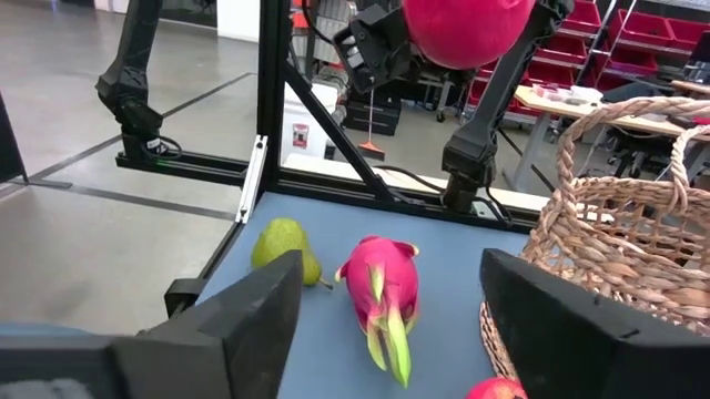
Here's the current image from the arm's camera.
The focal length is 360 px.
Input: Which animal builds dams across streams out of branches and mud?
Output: Beavers build dams out of branches and mud.
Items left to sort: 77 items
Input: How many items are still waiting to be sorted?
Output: There are 77 items left to sort.
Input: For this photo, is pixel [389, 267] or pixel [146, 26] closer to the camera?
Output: pixel [389, 267]
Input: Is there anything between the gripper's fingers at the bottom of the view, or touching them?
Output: Nothing appears to be gripped
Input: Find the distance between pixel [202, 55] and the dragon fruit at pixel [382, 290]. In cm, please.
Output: 542.5
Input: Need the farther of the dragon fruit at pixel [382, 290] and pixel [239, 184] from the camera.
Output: pixel [239, 184]
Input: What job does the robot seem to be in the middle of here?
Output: It seems to be picking up or sorting items between the table and a woven basket.
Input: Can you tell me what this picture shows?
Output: A wrist camera's view of a blue-grey tabletop with a green pear, a pink fruit with green tips, part of a red object and a wicker basket, with black robot arms and a workshop behind.
